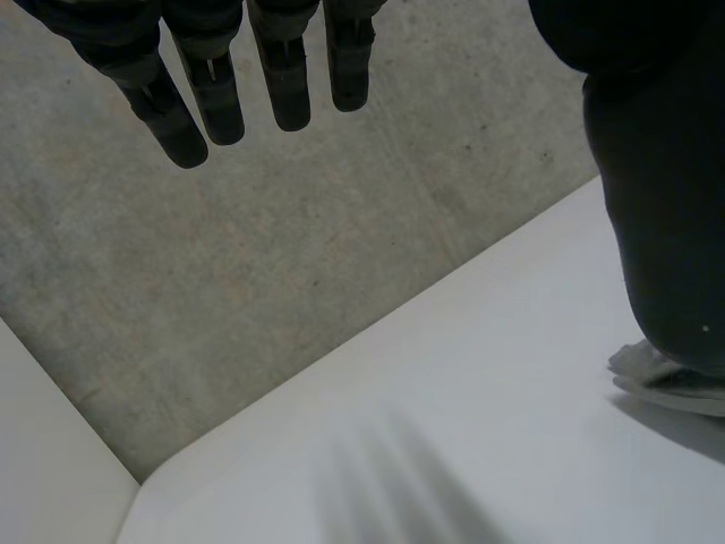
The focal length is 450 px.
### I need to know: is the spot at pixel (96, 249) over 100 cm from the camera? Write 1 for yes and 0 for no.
0

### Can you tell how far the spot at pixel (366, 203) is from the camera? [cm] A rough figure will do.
The spot at pixel (366, 203) sits about 66 cm away.

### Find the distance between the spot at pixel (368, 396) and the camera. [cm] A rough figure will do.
Approximately 50 cm.

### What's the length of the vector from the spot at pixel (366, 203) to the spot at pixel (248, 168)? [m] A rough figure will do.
approx 0.17 m

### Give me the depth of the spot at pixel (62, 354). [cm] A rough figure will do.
About 58 cm.

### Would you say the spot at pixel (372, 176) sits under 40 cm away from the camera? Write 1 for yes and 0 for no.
0

